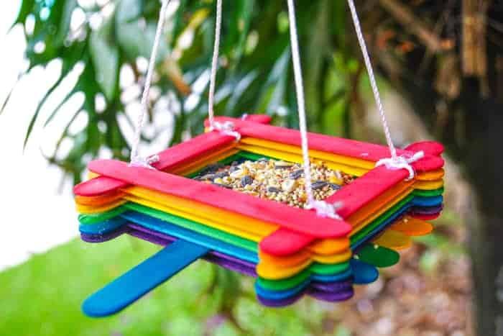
* **camera-to-knot in twine at 402,163 distance:** 0.52 m
* **depth reading for the pile of birdseed:** 0.55 m
* **camera range to the blue popsicle stick at 142,278:** 0.46 m
* **camera depth of the yellow popsicle stick at 231,228:** 0.48 m
* **the stacked craft sticks depth:** 0.47 m
